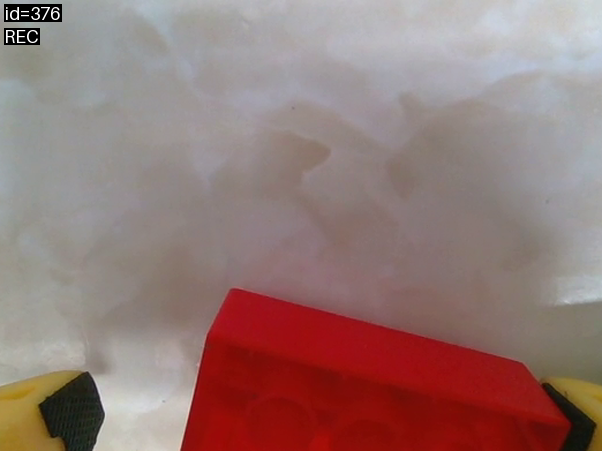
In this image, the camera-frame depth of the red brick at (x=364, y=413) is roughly 8.0 centimetres.
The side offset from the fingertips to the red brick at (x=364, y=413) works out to 0.9 centimetres right.
